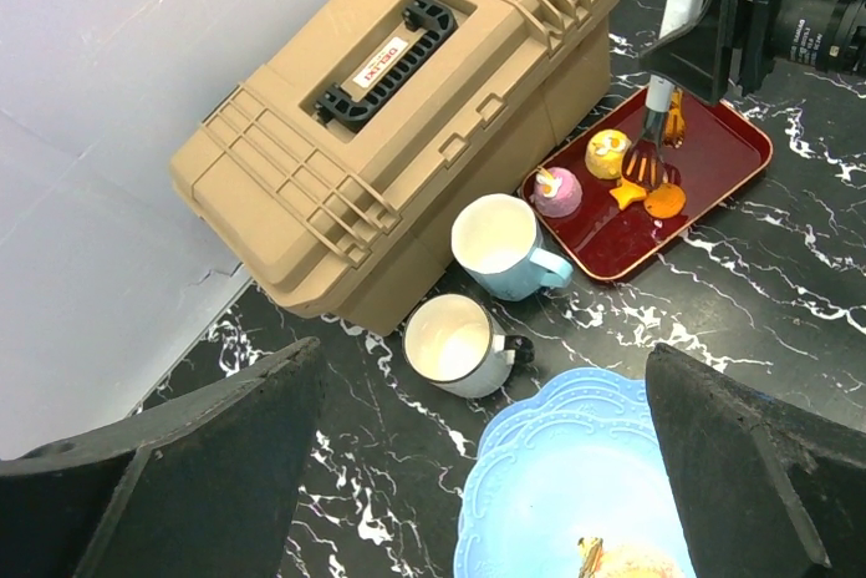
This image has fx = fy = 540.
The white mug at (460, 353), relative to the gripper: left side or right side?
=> Left.
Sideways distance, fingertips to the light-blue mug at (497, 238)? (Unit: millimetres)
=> Right 6mm.
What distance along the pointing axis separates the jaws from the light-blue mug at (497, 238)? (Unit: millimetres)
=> 274mm.
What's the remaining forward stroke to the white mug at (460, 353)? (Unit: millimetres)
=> 185mm.
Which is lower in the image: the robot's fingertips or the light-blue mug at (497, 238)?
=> The robot's fingertips.
